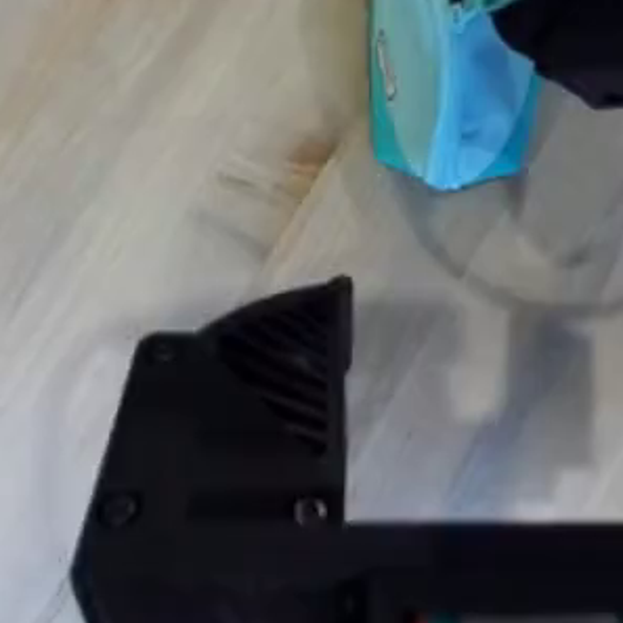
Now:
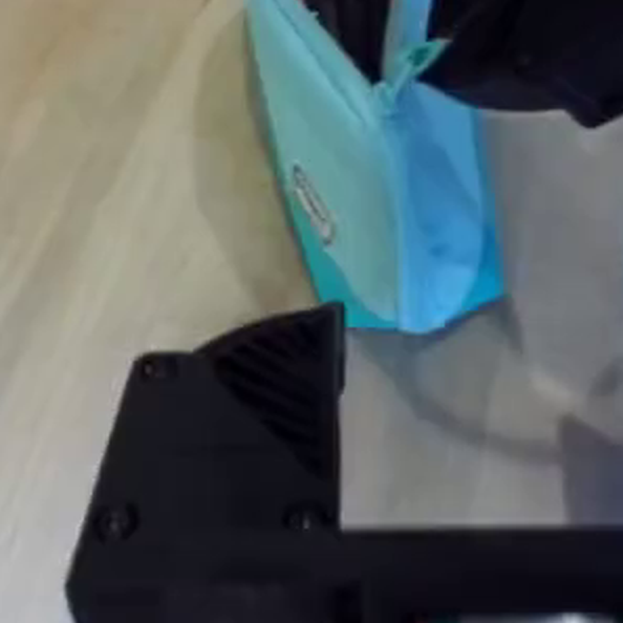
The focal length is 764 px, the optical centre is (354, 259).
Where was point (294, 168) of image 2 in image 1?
[380, 31]
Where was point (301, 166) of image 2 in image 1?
[385, 32]
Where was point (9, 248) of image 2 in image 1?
[145, 29]
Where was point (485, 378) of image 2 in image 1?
[482, 230]
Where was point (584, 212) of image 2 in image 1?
[614, 115]
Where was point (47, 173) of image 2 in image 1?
out of view
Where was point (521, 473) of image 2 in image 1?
[484, 306]
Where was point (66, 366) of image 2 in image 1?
[173, 136]
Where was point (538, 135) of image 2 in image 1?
hidden
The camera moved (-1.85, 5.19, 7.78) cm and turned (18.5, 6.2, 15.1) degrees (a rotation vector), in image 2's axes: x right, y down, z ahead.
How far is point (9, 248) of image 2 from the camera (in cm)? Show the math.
Match in image 1: (145, 29)
Lens distortion: small
Without the rotation = (145, 29) rotated by (-18.5, -6.2, -15.1) degrees = (40, 349)
Disparity in y = 349 - 248 = 101 px
Pixels from centre = 349 - 259 = 90 px
Depth = (focal length × move down - pixels from centre × move ahead) / disparity = (764 × 5.19 - 90 × 7.78) / 101 = (3965.16 - 700.2) / 101 = 3264.96 / 101 = 32.3 cm
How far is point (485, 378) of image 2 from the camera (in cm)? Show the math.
Match in image 1: (482, 230)
Lens distortion: small
Without the rotation = (482, 230) rotated by (-18.5, -6.2, -15.1) degrees = (422, 456)
Disparity in y = 456 - 378 = 78 px
Pixels from centre = 456 - 259 = 197 px
Depth = (focal length × move down - pixels from centre × move ahead) / disparity = (764 × 5.19 - 197 × 7.78) / 78 = (3965.16 - 1532.66) / 78 = 2432.5 / 78 = 31.2 cm
